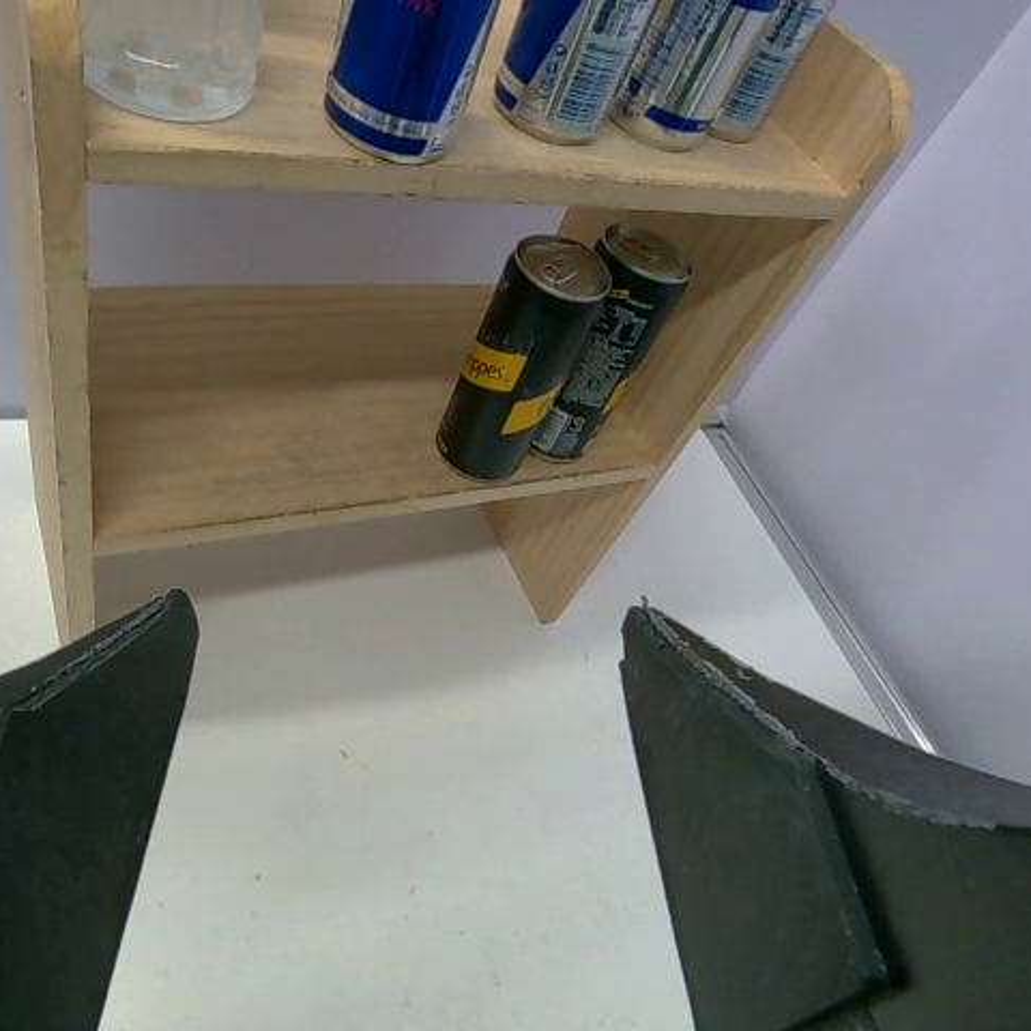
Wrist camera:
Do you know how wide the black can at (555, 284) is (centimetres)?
5.3 cm.
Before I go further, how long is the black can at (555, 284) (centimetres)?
15.0 cm.
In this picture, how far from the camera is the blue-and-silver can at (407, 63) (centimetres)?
28.8 cm.
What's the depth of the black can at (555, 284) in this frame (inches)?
16.5 in.
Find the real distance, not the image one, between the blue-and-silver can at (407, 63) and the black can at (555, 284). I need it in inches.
6.1 in.
